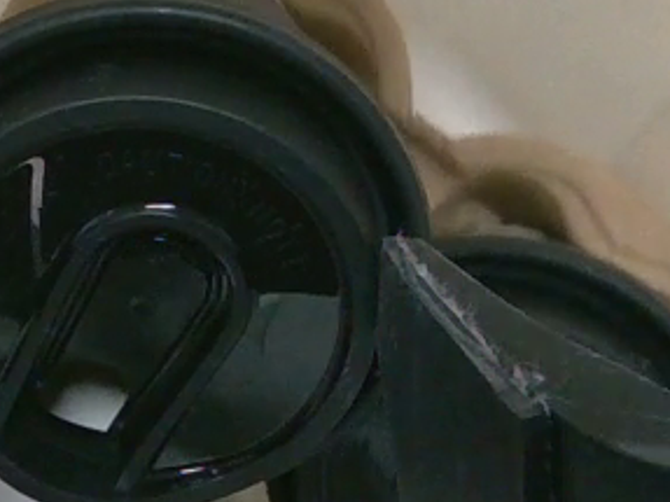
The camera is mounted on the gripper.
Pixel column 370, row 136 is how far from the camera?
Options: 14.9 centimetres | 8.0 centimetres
14.9 centimetres
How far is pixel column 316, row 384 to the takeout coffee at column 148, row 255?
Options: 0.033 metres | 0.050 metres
0.033 metres
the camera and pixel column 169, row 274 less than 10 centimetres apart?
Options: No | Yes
No
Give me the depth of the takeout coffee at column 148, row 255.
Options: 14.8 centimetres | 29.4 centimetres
14.8 centimetres
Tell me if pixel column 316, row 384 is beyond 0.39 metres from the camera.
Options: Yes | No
No
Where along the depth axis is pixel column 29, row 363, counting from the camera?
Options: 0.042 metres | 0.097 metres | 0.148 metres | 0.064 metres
0.148 metres
